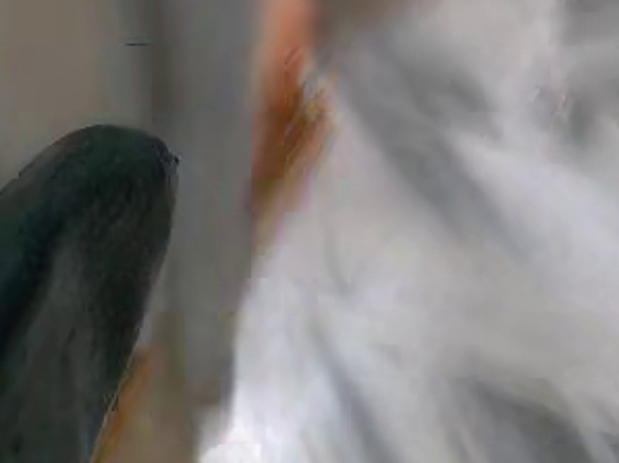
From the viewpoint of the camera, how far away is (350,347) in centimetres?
85.6

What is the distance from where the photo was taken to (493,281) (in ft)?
2.993

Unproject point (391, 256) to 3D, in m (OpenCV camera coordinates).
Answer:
(0.089, 0.026, 0.912)

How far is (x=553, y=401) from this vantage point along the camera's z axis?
853 millimetres

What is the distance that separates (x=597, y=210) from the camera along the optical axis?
98.4 centimetres

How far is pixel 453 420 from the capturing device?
2.736ft

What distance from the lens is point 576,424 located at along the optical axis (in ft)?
2.774

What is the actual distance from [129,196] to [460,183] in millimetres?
904

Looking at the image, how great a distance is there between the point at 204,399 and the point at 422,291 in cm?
24.9

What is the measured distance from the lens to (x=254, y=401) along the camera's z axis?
2.693ft

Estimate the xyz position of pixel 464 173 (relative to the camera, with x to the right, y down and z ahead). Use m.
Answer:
(0.182, -0.069, 0.982)

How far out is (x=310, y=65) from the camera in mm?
1035

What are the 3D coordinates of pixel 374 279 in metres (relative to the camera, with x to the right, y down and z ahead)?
(0.070, 0.049, 0.895)

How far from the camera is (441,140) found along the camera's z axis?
3.296ft
